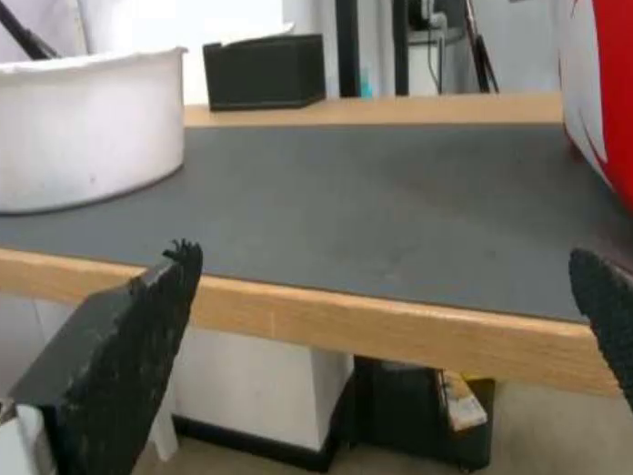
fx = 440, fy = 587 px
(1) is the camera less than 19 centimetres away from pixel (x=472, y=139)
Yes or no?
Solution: no
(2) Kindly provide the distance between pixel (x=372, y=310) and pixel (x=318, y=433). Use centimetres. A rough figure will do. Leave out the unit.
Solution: 107
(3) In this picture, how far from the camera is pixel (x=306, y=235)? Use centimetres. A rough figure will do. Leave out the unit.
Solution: 30
